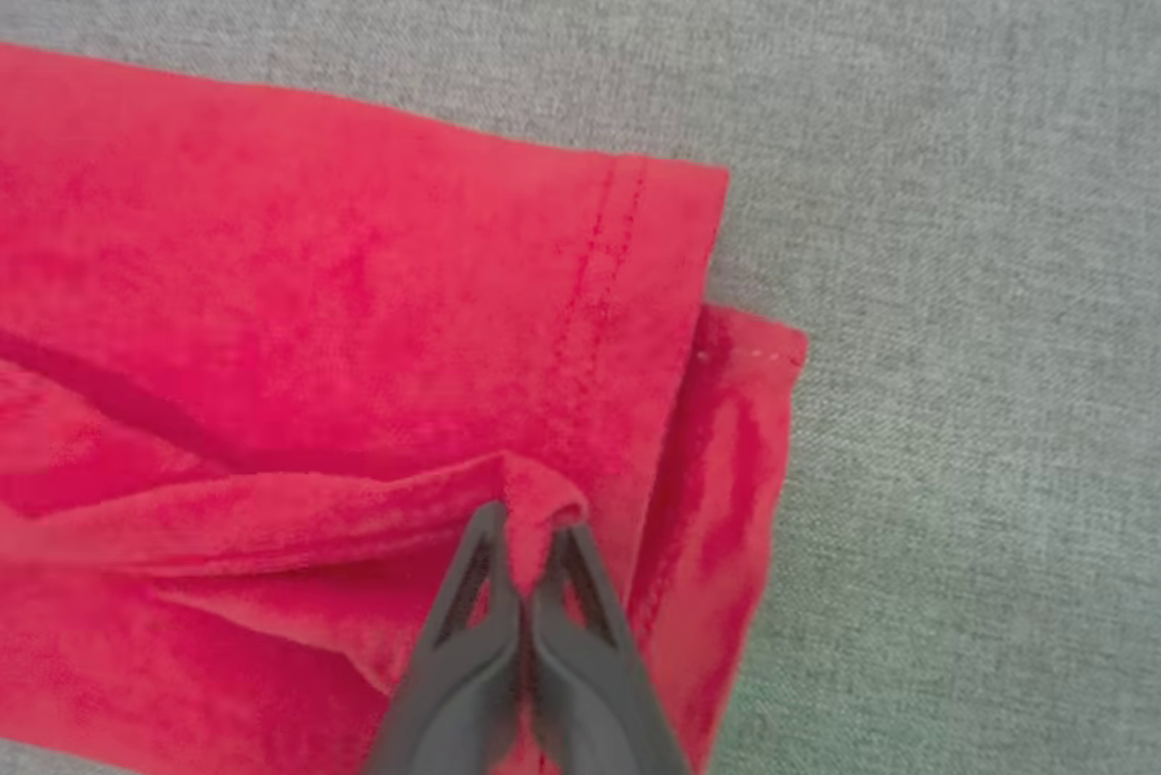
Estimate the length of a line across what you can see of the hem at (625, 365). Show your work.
Real size ~ 1.6 cm
Endpoints: (566, 352), (682, 379)
Size in pixels = sqrt((682 - 566)**2 + (379 - 352)**2) = 119 px
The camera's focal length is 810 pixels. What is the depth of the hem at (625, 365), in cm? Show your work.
Depth = focal length * real size / size in pixels = 810 * 1.6 / 119 = 10.9 cm
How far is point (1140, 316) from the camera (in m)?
0.131
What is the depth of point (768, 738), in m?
0.125
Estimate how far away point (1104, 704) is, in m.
0.122
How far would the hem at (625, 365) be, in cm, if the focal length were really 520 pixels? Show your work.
Depth = focal length * real size / size in pixels = 520 * 1.6 / 119 = 7.0 cm
